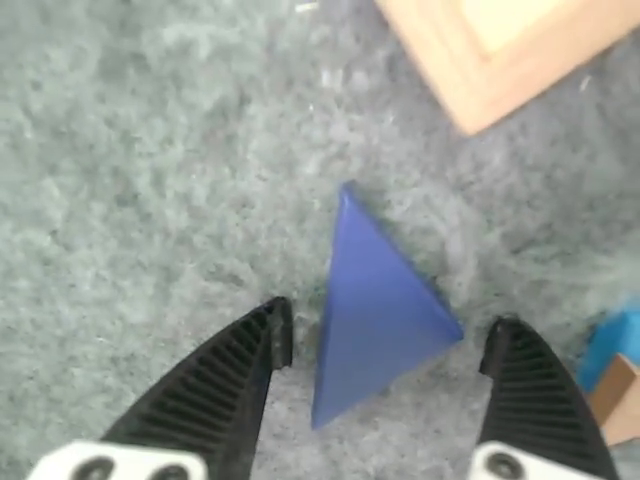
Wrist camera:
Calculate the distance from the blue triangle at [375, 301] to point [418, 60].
5.5 centimeters
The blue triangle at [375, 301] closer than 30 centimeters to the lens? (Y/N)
Y
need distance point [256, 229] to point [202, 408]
4.1 centimeters
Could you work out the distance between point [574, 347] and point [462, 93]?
7.8 centimeters
